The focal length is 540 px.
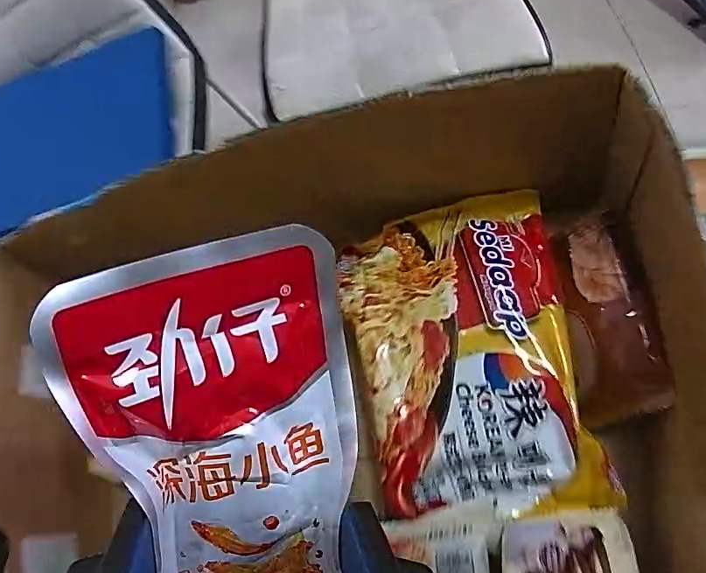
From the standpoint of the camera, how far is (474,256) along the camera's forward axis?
0.763 feet

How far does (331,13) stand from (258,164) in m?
0.66

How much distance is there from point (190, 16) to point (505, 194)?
5.333ft

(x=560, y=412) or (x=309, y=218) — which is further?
(x=309, y=218)

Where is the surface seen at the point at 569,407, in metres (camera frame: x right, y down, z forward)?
(0.087, 0.044, 0.199)

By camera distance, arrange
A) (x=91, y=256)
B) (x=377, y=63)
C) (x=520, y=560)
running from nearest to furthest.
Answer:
(x=520, y=560) < (x=91, y=256) < (x=377, y=63)

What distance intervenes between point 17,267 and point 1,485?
0.12 meters

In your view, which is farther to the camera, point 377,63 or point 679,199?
point 377,63

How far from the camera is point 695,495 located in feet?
0.52

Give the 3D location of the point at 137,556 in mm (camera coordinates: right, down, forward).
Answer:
(-39, 50, 86)

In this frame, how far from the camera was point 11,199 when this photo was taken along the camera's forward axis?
0.71 metres

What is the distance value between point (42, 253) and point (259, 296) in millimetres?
201

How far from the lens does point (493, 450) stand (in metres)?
0.21

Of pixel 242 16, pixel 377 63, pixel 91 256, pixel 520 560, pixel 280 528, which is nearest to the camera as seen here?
pixel 280 528

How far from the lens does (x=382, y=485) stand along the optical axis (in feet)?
0.73

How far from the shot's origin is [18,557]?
0.703 ft

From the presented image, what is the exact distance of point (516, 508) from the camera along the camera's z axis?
207 millimetres

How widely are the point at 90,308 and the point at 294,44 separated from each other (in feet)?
2.45

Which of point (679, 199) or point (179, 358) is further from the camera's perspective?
point (679, 199)

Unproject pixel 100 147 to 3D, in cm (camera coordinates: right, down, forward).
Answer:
(-35.4, -21.4, 70.7)

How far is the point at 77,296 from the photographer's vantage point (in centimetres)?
11.4

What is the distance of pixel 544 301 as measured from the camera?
214 millimetres

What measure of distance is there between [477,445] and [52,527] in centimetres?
22.8
